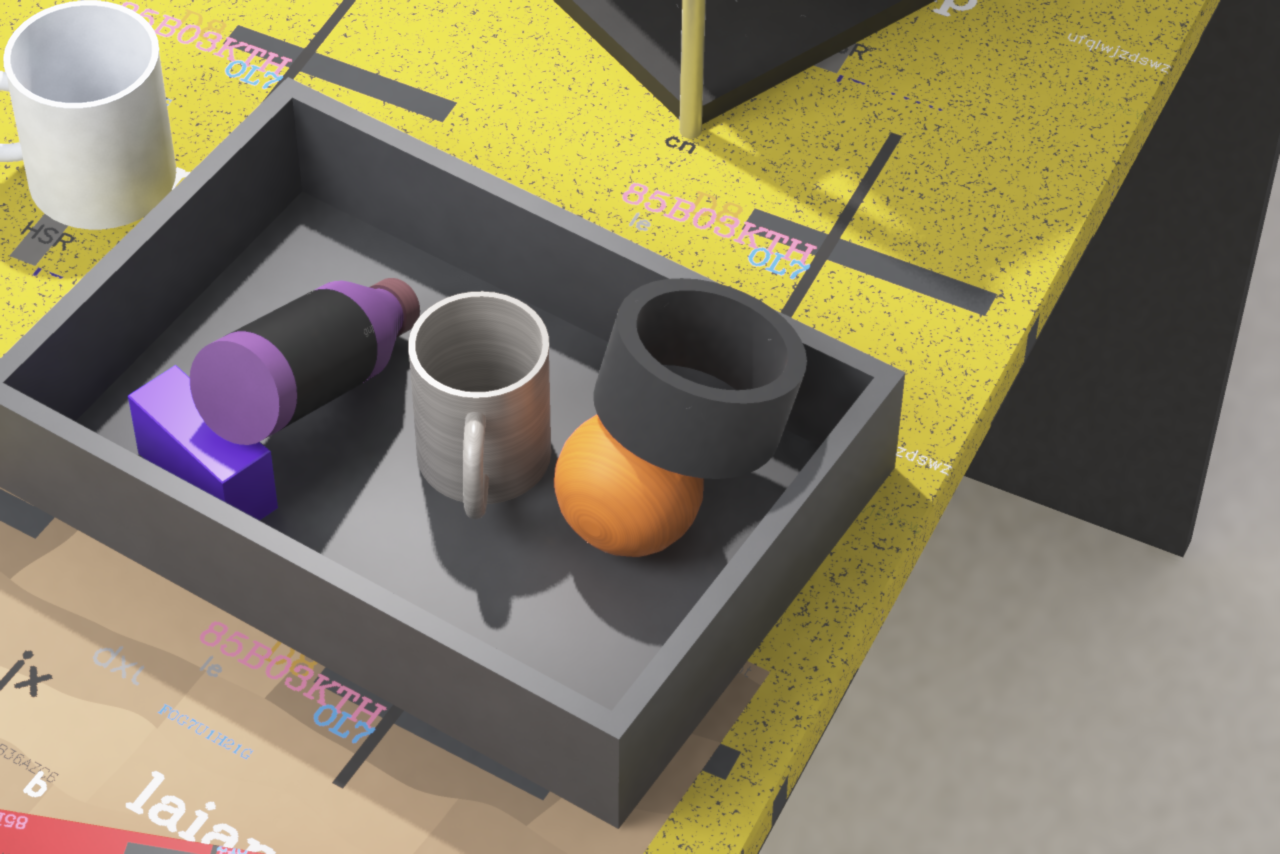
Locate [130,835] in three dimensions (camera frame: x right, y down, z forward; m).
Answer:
(-0.232, 0.186, 1.460)

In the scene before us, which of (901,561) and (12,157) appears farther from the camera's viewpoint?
(12,157)

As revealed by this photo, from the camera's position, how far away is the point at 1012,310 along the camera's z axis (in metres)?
1.71

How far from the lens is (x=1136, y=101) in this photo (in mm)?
1816

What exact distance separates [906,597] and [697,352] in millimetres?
1077

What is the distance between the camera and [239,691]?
1.55m

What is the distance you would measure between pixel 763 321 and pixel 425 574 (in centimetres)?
21.0

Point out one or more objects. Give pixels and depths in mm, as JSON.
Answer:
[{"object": "bottle", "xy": [299, 357], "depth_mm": 1572}]

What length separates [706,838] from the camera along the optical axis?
4.928 feet

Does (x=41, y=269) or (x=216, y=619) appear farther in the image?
(x=41, y=269)

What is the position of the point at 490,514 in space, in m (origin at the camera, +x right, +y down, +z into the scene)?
(-0.075, 0.044, 1.619)

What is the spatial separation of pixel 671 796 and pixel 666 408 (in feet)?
0.60

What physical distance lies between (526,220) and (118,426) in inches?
9.28

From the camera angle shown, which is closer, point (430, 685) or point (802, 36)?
point (430, 685)

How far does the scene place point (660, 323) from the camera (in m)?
1.59

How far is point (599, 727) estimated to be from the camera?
1451 mm

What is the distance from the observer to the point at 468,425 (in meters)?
1.56

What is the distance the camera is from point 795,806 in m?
2.52
